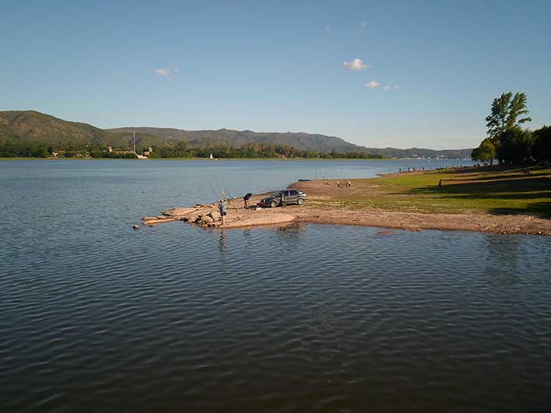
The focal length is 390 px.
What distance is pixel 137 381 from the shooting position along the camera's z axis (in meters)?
11.4

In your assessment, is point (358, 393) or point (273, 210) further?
point (273, 210)

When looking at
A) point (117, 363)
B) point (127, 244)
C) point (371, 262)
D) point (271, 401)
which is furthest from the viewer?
point (127, 244)

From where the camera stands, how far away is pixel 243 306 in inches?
677

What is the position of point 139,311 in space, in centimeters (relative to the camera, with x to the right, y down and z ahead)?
(-587, 455, 1672)

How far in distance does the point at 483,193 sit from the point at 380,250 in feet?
123

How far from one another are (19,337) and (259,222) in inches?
1004

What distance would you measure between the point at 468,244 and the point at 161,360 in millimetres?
24283

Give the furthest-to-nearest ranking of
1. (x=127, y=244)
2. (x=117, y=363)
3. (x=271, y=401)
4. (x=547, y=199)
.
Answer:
(x=547, y=199) > (x=127, y=244) > (x=117, y=363) > (x=271, y=401)

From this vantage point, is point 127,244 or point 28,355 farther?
point 127,244

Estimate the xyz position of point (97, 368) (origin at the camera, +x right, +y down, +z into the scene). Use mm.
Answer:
(-5613, 5112, 12208)

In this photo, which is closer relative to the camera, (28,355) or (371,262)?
(28,355)

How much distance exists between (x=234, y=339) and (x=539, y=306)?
13.5m

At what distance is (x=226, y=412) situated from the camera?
10.0 metres

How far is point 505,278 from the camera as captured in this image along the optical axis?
21.1m

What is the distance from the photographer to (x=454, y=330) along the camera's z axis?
48.7 feet

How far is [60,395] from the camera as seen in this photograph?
10810mm

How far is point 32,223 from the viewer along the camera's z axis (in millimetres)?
38494

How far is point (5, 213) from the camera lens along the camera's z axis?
44.7 m

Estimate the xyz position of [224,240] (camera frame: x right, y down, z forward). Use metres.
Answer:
(-4.11, 2.77, 31.21)

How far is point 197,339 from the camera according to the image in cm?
1413

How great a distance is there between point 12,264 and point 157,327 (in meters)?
14.9

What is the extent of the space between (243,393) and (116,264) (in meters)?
16.1
